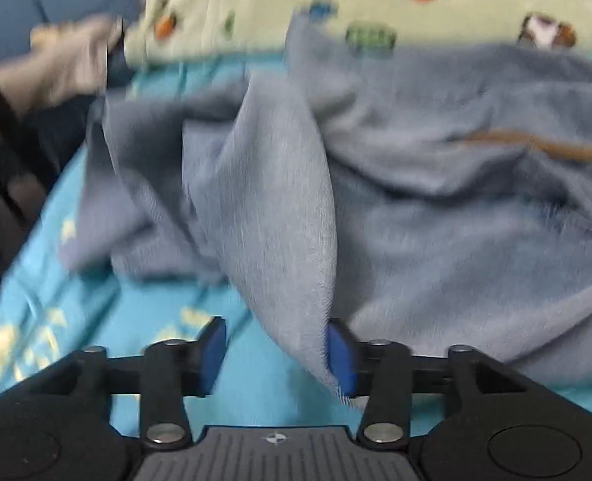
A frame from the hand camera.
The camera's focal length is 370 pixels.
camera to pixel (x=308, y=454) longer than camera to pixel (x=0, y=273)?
nope

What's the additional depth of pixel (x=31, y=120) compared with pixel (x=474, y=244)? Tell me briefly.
By about 23.6 inches.

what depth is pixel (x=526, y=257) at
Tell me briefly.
8.3 inches or so.

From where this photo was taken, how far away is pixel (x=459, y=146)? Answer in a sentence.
That's 10.7 inches.

